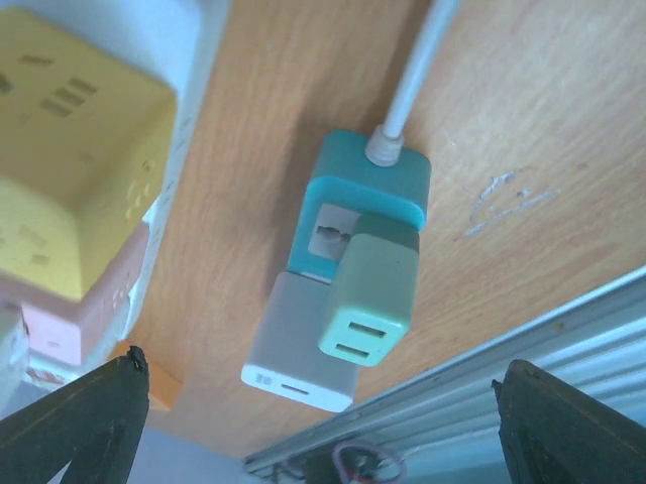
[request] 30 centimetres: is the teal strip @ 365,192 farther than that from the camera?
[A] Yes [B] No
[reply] [B] No
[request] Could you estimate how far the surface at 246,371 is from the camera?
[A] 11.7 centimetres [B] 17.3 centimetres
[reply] [B] 17.3 centimetres
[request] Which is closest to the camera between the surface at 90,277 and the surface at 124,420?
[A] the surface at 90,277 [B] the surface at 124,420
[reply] [B] the surface at 124,420
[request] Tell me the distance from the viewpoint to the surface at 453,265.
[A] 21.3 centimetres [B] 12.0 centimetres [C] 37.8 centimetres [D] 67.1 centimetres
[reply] [A] 21.3 centimetres
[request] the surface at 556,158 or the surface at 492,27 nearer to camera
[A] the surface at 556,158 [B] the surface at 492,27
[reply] [B] the surface at 492,27
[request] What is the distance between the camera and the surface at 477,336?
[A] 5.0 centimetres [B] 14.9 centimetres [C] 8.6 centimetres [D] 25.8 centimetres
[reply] [D] 25.8 centimetres
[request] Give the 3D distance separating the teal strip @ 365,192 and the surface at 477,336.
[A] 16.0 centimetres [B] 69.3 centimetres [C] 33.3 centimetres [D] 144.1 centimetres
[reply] [A] 16.0 centimetres
